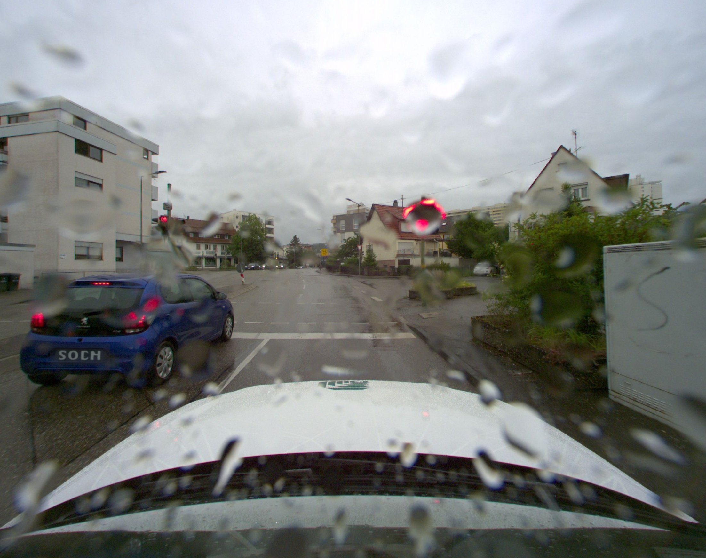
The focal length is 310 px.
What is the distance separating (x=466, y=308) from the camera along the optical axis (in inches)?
361

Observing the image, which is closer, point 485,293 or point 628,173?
point 485,293

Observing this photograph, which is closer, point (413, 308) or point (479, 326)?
point (479, 326)

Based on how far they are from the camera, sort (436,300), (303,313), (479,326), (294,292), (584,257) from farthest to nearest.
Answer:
1. (584,257)
2. (294,292)
3. (436,300)
4. (303,313)
5. (479,326)

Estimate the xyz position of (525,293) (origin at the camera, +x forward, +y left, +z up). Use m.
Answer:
(4.66, -2.51, -0.20)

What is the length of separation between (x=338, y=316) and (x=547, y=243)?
6.10m

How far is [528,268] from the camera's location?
4.39 metres

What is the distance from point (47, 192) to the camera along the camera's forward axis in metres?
23.2

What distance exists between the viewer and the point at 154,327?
378 cm

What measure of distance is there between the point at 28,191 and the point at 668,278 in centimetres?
3614

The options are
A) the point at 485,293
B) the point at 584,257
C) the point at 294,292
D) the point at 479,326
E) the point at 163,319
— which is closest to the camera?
the point at 163,319

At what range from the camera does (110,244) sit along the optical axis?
91.1ft

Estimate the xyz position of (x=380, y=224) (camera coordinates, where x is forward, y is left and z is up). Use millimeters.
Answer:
(39876, -3479, 7005)

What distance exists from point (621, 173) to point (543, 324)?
93.5 ft

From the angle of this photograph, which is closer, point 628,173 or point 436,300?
point 436,300

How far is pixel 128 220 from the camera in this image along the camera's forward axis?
104 feet

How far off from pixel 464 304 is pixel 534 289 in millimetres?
5707

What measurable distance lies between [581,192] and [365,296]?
74.7ft

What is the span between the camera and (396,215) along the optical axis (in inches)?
1538

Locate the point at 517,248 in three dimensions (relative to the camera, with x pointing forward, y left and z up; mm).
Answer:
(4537, -2341, 438)

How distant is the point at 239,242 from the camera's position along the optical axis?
74.7 metres

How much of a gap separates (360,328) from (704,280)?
5661 millimetres

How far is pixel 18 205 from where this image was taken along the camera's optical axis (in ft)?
77.7
